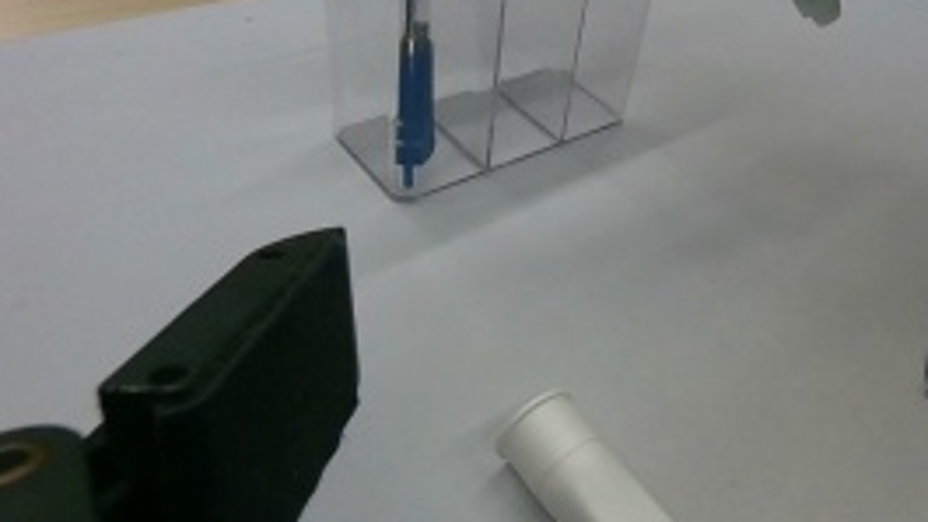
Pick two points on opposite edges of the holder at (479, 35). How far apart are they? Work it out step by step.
True span ~ 13.3 cm
Endpoints: (330, 50), (647, 19)
Apparent span = sqrt((647 - 330)**2 + (50 - 19)**2) = 319 px
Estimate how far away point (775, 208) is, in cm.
33.8
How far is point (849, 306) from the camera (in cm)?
29.6
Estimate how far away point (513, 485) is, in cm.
21.7
